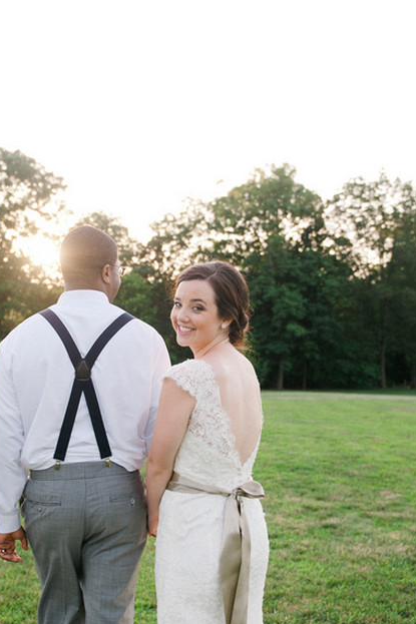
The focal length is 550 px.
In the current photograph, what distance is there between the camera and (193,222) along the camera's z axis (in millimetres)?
43453

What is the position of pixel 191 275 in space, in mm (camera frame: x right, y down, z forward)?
(-75, -157, 2475)

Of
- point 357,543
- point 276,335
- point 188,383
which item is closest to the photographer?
point 188,383

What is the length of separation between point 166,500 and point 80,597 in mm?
673

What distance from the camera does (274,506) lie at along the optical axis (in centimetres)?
708

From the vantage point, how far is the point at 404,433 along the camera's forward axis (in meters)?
14.1

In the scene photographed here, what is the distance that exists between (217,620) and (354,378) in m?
42.1

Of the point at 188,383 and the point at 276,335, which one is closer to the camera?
the point at 188,383

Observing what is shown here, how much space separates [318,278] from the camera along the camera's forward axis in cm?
4071

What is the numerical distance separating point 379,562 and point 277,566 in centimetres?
105

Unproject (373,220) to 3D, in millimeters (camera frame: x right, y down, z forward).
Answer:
(13193, -7187, 45935)

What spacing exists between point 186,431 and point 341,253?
4535 centimetres

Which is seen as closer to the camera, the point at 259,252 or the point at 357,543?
the point at 357,543

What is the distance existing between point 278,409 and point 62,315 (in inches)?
695

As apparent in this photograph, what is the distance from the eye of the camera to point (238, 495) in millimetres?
2244

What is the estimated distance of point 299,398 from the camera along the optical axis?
83.4 ft

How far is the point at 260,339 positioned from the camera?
38.2 metres

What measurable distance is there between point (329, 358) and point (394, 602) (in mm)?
38795

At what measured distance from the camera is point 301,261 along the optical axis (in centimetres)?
4066

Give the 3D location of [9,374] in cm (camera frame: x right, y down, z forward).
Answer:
(-86, 27, 231)

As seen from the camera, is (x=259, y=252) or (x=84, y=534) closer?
(x=84, y=534)

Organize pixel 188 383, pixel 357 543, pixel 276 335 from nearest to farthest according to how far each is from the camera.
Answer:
1. pixel 188 383
2. pixel 357 543
3. pixel 276 335

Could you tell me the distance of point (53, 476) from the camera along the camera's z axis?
222 centimetres
